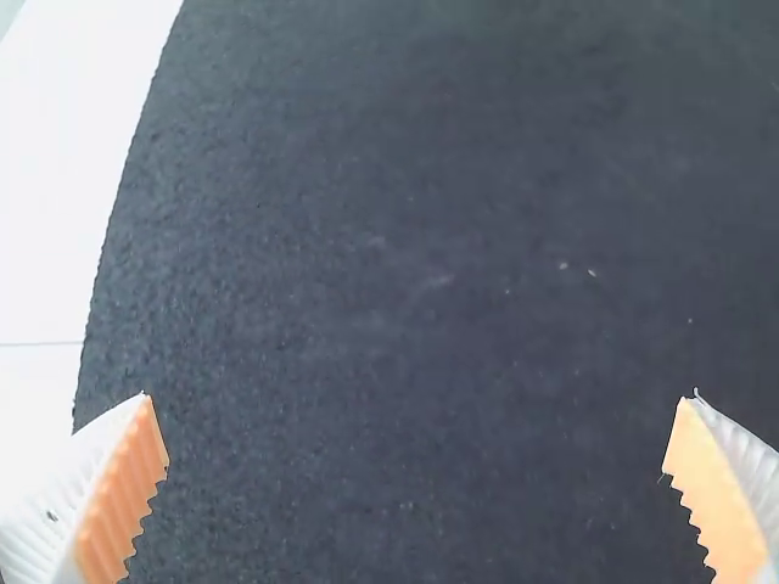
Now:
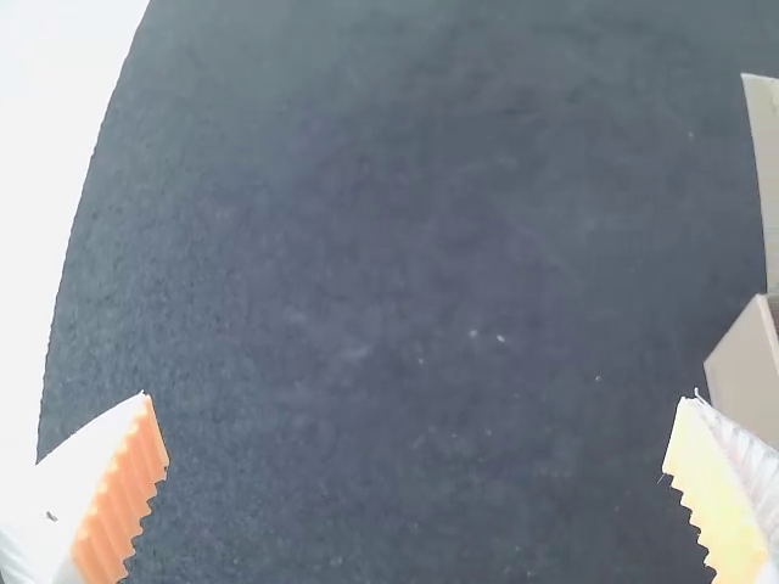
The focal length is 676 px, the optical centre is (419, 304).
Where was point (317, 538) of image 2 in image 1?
[387, 480]
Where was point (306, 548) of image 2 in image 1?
[374, 490]
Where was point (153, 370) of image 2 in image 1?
[214, 293]
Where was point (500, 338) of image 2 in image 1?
[592, 273]
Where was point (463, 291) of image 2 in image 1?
[550, 224]
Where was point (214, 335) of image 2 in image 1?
[283, 258]
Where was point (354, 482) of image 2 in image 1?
[431, 419]
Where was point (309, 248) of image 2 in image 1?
[389, 173]
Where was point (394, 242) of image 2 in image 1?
[479, 171]
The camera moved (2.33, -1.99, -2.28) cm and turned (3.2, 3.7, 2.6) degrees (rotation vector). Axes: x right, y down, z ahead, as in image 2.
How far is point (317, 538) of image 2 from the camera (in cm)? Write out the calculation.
Same point in image 1: (387, 480)
Lens distortion: too large to triangulate
Depth by eye ≈ 34.0 cm
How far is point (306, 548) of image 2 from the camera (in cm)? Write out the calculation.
Same point in image 1: (374, 490)
Lens distortion: too large to triangulate
Depth by eye ≈ 33.7 cm
